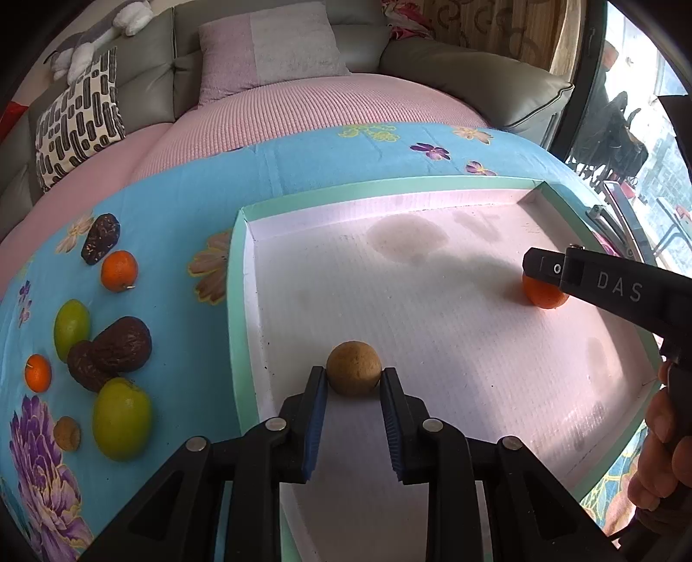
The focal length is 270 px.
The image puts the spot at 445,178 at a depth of 18.3 centimeters.
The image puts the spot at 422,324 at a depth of 14.8 centimeters.
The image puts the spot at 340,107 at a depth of 35.4 centimeters.
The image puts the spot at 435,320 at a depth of 15.0 centimeters.
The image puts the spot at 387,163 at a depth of 24.5 centimeters.
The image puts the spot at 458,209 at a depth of 20.6 centimeters.
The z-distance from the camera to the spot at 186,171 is 24.8 centimeters.
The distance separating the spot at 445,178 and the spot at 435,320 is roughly 11.7 centimeters.
